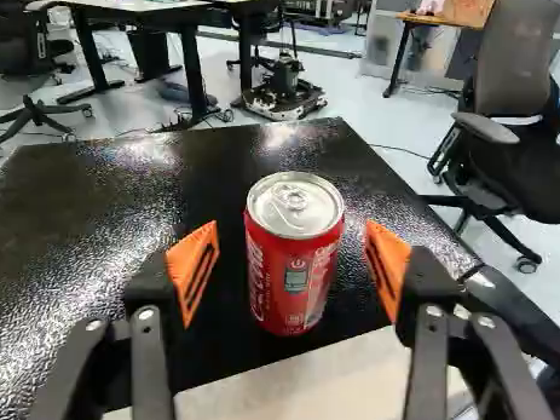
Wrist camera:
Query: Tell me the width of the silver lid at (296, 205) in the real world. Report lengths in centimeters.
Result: 5.2 centimeters
